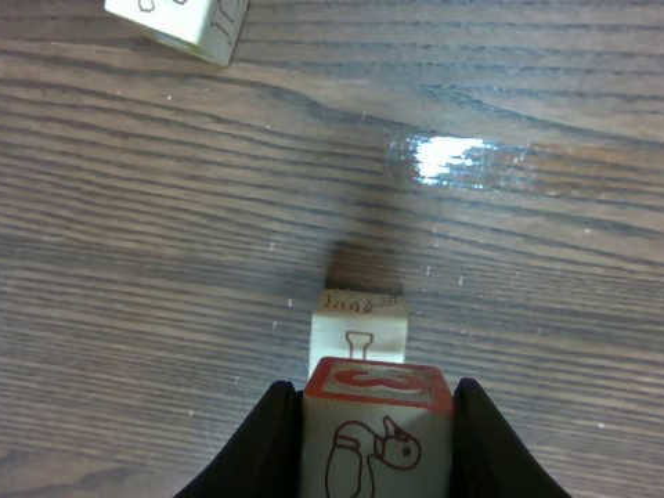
**Question:** The cube at 378,403: how far above or below the gripper axis, as the wrist camera sees it?
**Answer:** Offset is 1.1 cm up.

**Question:** Where is the cube at 378,403 left-right relative to the gripper fingers, and how far?
**Answer:** 0.4 cm to the right, more or less.

